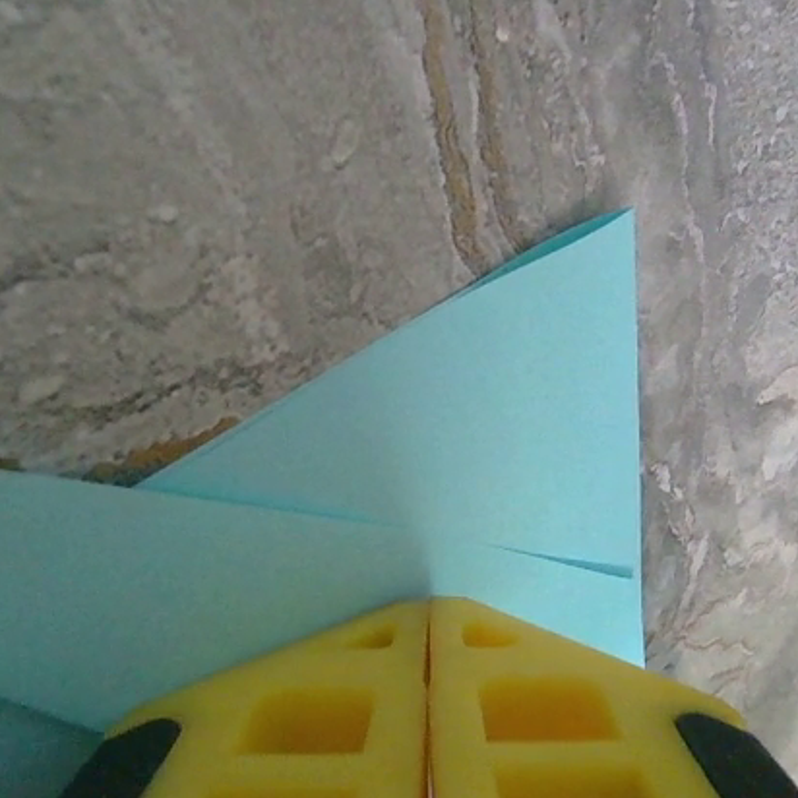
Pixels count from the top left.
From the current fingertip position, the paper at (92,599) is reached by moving 2.6 cm to the left, 2.9 cm up and 2.4 cm back.
